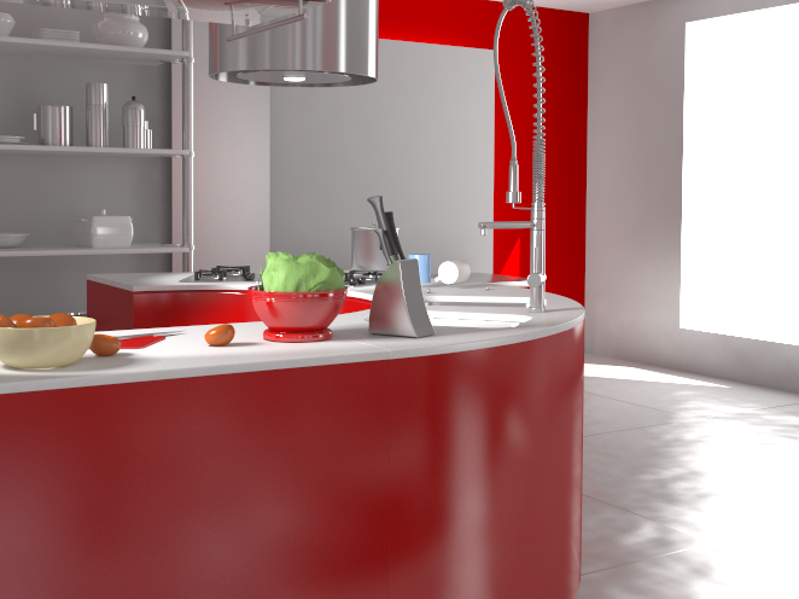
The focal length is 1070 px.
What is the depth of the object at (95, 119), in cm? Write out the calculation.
Opposite edges: (97, 82), (98, 148)
True size ≈ 33.4 cm
Apparent size = √((98 − 97)² + (148 − 82)²) = 66 px
Distance from the camera = focal length × true size ÷ apparent size = 1070 × 33.4 ÷ 66 = 541.5 cm
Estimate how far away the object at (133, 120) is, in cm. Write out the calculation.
Opposite edges: (133, 96), (133, 148)
True size ≈ 26.8 cm
Apparent size = 148 − 96 = 52 px
Distance from the camera = focal length × true size ÷ apparent size = 1070 × 26.8 ÷ 52 = 551.5 cm
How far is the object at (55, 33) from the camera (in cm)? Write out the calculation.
Opposite edges: (35, 33), (79, 36)
True size ≈ 22.6 cm
Apparent size = √((79 − 35)² + (36 − 33)²) = 44 px
Distance from the camera = focal length × true size ÷ apparent size = 1070 × 22.6 ÷ 44 = 549.6 cm
